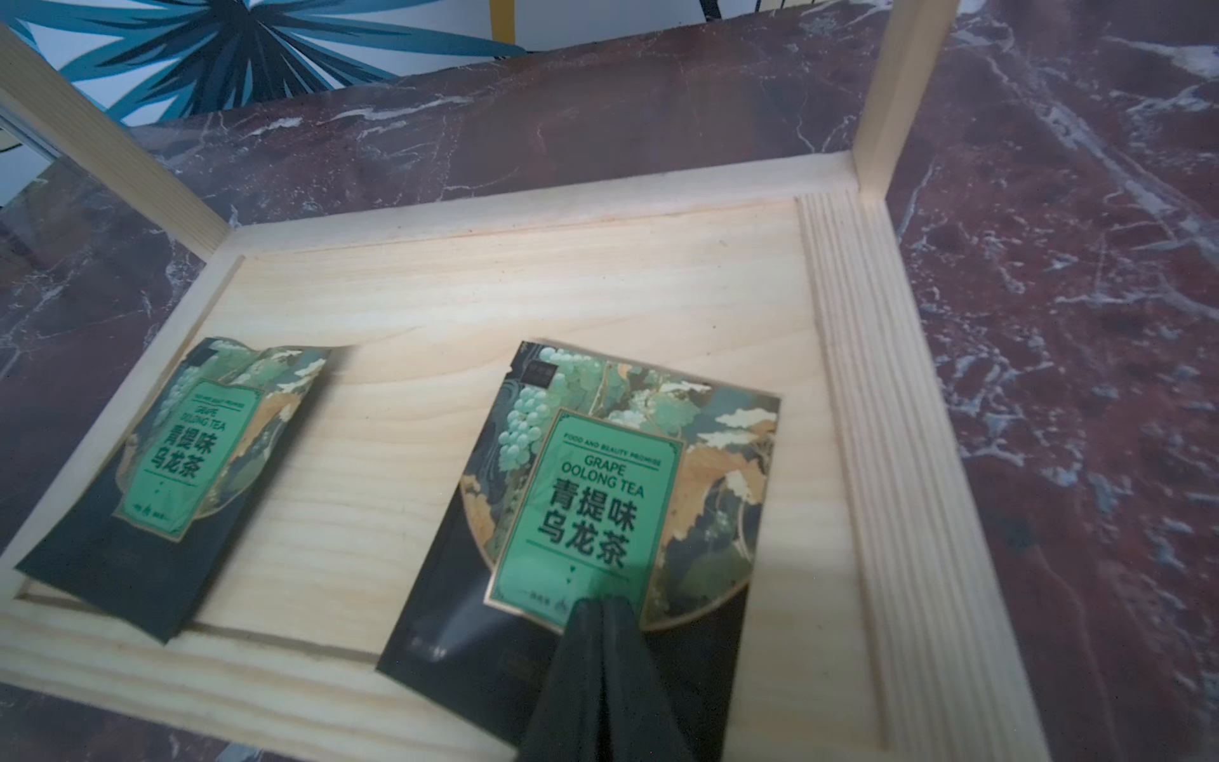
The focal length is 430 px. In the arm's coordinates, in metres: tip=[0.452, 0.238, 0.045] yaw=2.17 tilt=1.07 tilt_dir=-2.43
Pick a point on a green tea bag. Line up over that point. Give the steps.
Green tea bag: pixel (612, 502)
Spot straight below the gripper: (608, 623)
Gap right in the image ≈ 0.002 m
Gap up in the image ≈ 0.025 m
Image right, in the arm's axes = (cos(yaw), sin(yaw)) = (cos(2.17), sin(2.17)) = (-0.564, 0.826)
Image up, in the arm's axes = (-sin(yaw), cos(yaw)) = (-0.826, -0.564)
Move = gap right × image right + gap up × image up = 0.002 × (-0.564, 0.826) + 0.025 × (-0.826, -0.564) = (-0.022, -0.012) m
Goal = tip + move = (0.452, 0.238) + (-0.022, -0.012) = (0.430, 0.226) m
Distance to move = √((-0.022)² + (-0.012)²) = 0.025 m
Lined up before moving (within 0.02 m)? 0.025 ≥ 0.02, so no
